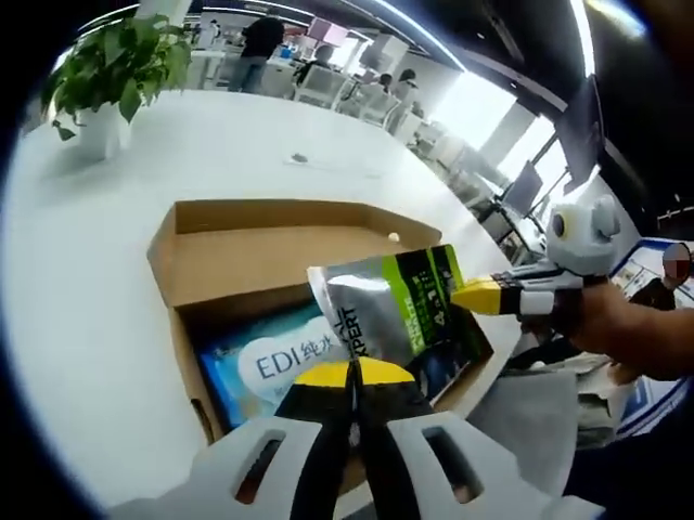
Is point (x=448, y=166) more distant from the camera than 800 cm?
No

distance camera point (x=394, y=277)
16.2 cm

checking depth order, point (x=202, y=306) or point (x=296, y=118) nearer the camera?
Point (x=202, y=306)

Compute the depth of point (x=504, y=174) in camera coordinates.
387.7 cm

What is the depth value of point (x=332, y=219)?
35.5 cm

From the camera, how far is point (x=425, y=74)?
423.6 cm

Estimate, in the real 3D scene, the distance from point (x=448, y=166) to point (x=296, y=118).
483.5 cm

